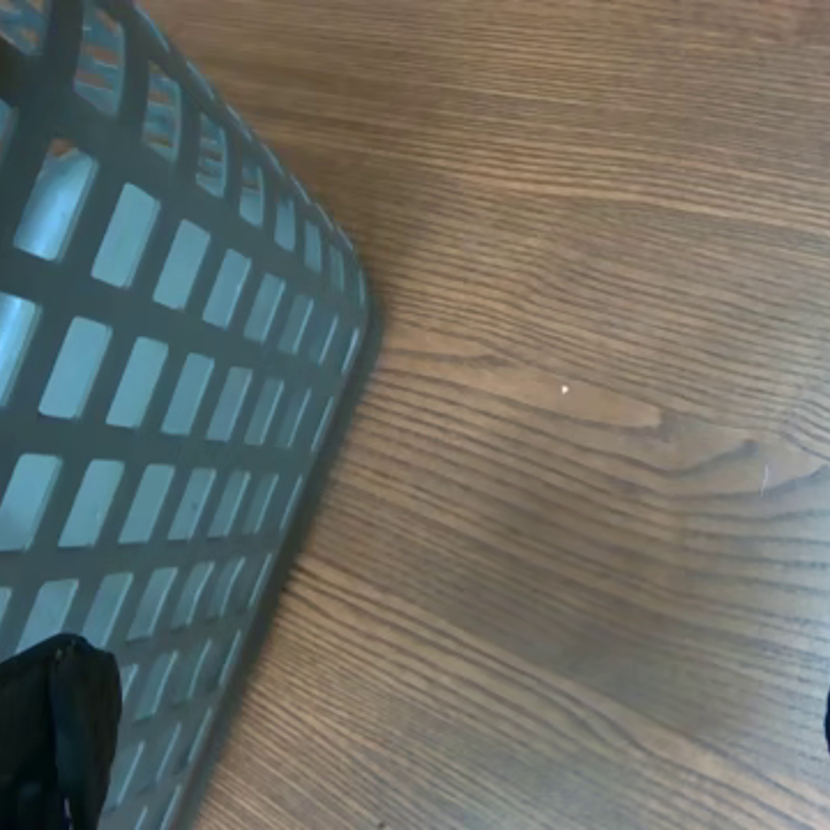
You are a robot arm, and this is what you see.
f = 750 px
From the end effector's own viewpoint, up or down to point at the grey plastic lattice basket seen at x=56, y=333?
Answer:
Up.
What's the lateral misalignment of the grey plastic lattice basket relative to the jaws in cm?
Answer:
9.8 centimetres left.
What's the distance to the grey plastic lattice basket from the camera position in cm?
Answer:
18.0 centimetres.
